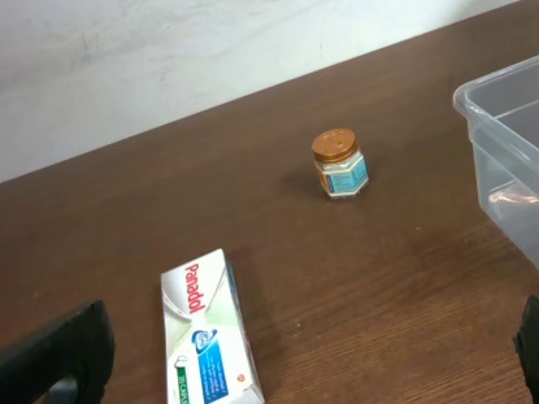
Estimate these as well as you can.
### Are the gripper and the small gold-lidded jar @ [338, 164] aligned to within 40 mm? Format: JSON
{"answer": false}

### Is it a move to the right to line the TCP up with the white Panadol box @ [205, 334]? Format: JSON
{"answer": false}

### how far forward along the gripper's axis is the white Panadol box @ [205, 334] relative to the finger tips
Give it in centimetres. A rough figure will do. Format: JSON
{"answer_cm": 12}

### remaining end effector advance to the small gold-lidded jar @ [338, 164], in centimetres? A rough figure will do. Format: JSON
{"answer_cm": 26}

